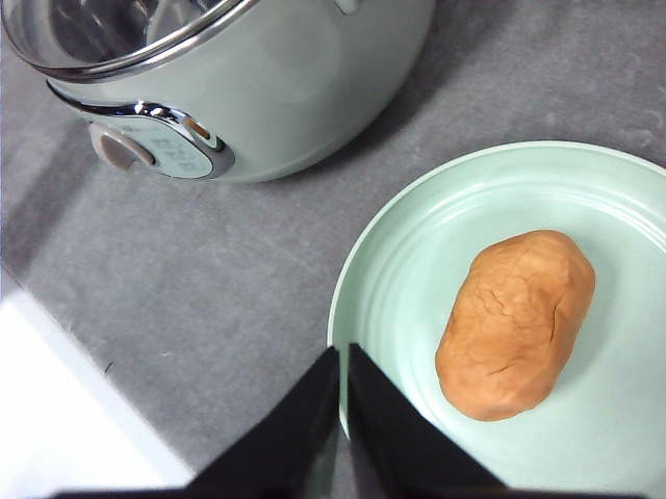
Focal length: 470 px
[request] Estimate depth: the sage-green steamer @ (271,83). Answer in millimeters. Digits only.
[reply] 234
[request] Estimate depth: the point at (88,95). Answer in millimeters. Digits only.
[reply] 237
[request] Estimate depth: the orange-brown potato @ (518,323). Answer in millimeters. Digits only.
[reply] 192
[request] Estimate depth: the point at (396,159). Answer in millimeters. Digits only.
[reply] 305
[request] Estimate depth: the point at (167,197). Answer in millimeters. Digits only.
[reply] 373
